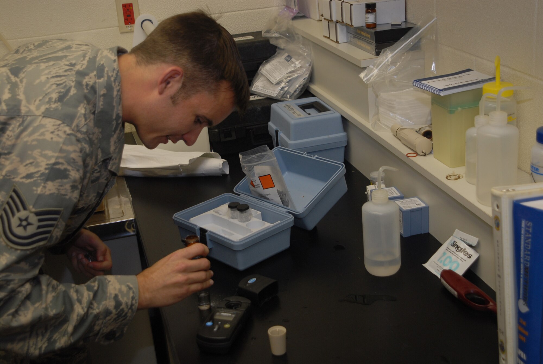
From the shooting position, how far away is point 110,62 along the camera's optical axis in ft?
3.32

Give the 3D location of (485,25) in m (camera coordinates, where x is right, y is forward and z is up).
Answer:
(0.54, 1.25, 0.40)

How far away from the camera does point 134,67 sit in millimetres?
1059

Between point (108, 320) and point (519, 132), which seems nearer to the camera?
point (108, 320)

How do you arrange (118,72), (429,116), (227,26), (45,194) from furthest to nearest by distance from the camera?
(227,26), (429,116), (118,72), (45,194)

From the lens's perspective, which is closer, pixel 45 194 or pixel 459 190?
pixel 45 194

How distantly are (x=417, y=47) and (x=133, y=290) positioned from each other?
1131 millimetres

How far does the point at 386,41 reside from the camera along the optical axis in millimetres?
1598

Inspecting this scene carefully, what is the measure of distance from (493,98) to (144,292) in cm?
88

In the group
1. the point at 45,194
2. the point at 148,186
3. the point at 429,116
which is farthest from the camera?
the point at 148,186

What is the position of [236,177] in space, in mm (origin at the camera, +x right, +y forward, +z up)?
(-132, 1848, 18)

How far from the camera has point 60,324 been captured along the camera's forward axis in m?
0.94

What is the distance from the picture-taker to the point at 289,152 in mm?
1744

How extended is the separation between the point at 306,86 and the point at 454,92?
109 cm

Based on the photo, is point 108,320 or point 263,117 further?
point 263,117

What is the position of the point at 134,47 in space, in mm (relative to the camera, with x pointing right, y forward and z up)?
(-318, 1141, 312)

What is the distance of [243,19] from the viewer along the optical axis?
2510 millimetres

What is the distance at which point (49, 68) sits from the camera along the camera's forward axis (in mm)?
938

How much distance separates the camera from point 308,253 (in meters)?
1.33

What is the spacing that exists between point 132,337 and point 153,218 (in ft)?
1.32

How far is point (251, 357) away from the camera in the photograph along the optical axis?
983mm

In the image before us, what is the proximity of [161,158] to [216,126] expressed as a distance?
28 cm

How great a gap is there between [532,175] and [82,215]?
40.2 inches
